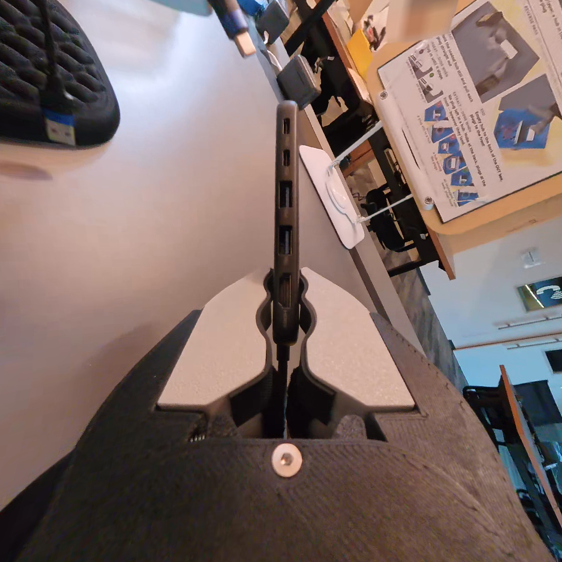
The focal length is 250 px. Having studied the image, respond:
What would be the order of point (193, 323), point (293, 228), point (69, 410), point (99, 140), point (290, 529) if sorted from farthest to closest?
point (99, 140) > point (69, 410) > point (293, 228) > point (193, 323) > point (290, 529)

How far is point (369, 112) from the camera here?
5.613 ft

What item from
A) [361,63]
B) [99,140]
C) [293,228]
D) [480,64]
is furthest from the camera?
[361,63]

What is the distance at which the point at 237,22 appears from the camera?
10.3 cm

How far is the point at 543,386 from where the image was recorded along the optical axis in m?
2.184

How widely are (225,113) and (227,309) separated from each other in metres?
0.347

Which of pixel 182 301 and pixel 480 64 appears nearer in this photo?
pixel 182 301

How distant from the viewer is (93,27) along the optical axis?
0.766 feet

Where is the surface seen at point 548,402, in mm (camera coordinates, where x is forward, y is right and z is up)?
(2180, 2371, -1081)

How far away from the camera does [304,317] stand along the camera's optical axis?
10.2cm

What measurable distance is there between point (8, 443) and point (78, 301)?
7.3 centimetres

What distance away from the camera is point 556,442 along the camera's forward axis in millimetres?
3635

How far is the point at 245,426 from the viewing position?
0.193 metres

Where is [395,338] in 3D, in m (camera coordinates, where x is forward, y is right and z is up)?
(0.083, 0.038, -0.019)

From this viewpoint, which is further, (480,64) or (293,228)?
(480,64)

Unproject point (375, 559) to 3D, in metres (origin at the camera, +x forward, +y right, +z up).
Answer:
(0.038, 0.014, -0.043)

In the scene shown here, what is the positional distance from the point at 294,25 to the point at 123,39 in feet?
10.256

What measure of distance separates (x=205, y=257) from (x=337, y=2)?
2.075 meters

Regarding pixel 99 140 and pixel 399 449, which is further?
pixel 99 140

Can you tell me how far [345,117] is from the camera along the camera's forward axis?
6.110ft

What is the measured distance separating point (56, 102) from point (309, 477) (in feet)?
0.678

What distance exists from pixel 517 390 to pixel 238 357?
3235 millimetres

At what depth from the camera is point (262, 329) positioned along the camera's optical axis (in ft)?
0.312
